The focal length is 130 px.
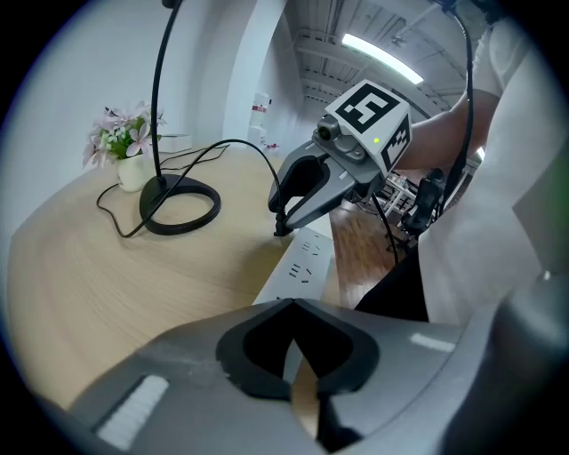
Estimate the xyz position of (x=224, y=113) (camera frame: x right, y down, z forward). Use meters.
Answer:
(-0.447, -0.849, 0.755)

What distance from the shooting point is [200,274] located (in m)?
0.140

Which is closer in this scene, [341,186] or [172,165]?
[341,186]

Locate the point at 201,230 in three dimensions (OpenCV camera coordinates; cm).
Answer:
(-12.9, 0.3, 18.8)

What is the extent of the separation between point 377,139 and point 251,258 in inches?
7.66

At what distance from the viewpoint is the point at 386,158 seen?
0.351ft

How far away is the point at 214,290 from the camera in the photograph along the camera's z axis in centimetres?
13.2

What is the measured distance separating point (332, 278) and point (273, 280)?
96mm

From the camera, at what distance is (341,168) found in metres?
0.141

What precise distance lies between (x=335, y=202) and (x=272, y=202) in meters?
0.083

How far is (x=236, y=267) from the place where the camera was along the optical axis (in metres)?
0.160

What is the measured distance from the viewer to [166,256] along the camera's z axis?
140 millimetres

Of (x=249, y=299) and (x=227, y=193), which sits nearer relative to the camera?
(x=249, y=299)

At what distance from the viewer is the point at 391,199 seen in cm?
228.8

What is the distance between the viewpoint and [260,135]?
4.920ft

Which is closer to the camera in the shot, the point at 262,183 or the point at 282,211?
the point at 282,211

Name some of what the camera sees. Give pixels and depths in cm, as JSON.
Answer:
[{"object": "plug", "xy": [282, 227], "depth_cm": 17.3}]

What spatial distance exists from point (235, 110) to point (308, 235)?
1.261m
